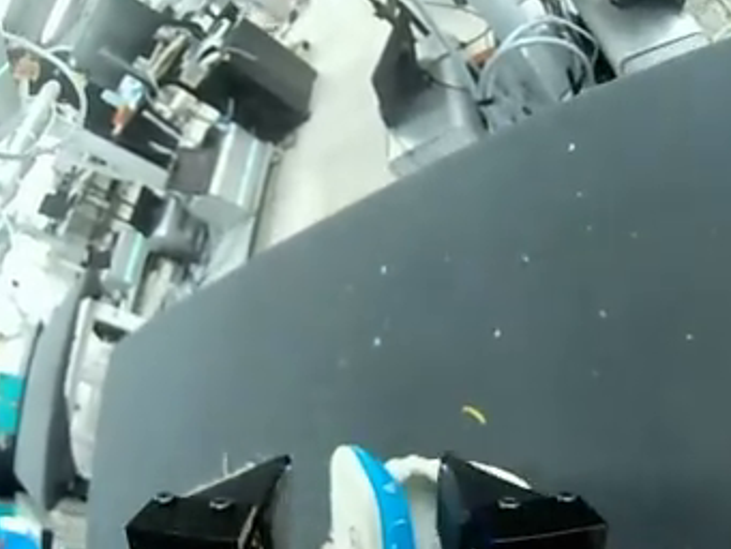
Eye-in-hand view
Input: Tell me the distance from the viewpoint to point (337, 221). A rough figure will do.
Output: Its depth is about 0.32 m.
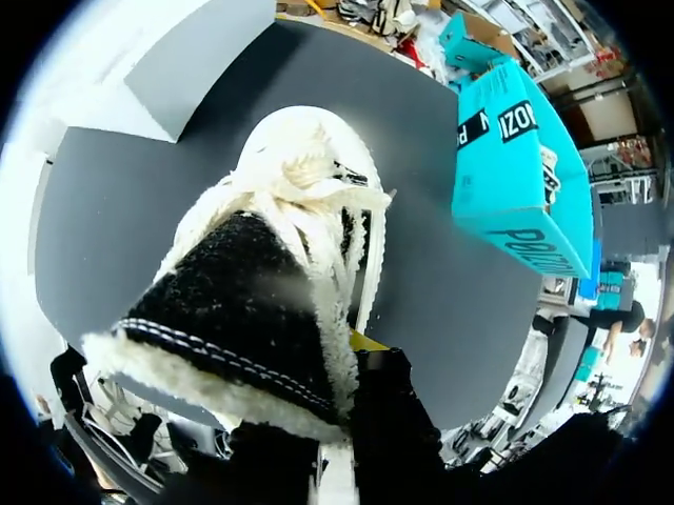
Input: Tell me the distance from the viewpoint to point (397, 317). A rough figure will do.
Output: Its depth is about 0.28 m.
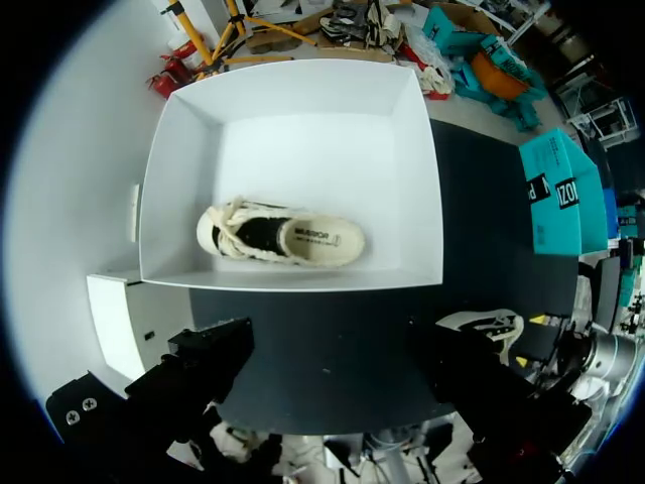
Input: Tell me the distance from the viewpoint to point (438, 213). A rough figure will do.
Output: Its depth is about 0.21 m.
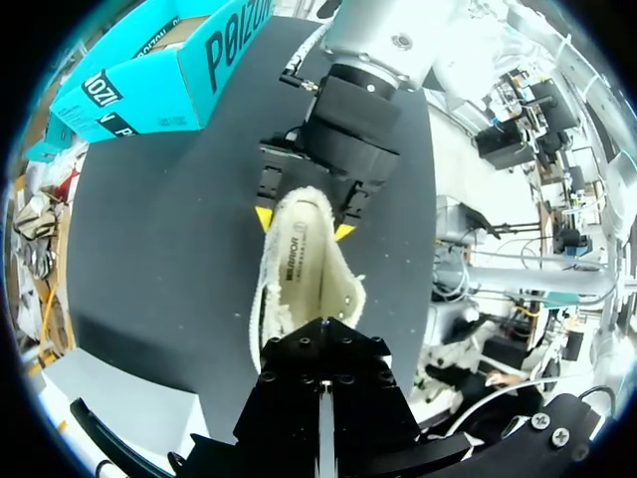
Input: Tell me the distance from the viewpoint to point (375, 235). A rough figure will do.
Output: Its depth is about 0.31 m.
